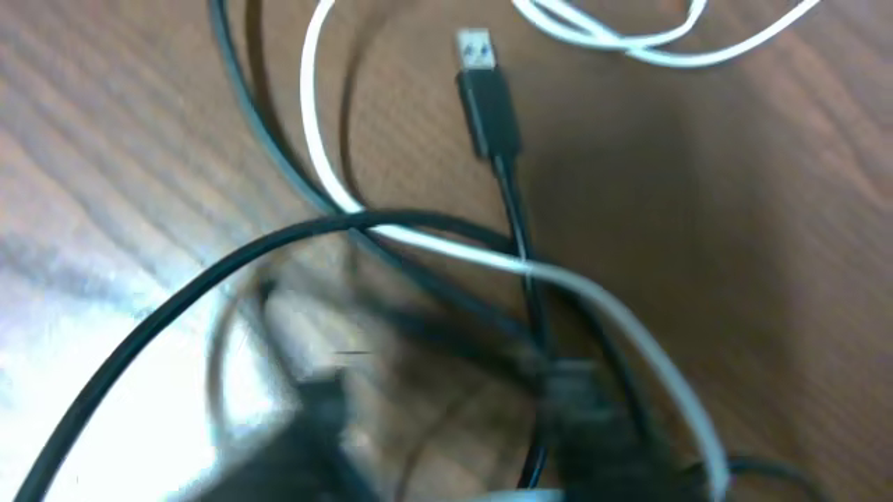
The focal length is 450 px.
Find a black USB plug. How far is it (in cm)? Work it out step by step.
Pixel: (484, 95)
Endpoints: (461, 102), (509, 89)
Apparent span = √((509 − 461)² + (102 − 89)²) = 50 px
True span ≈ 1.6 cm
Distance from the camera = focal length × true span ÷ apparent span = 450 × 1.6 ÷ 50 = 14.4 cm
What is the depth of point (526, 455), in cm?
14.3
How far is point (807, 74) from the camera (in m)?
0.173
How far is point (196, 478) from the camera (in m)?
0.127
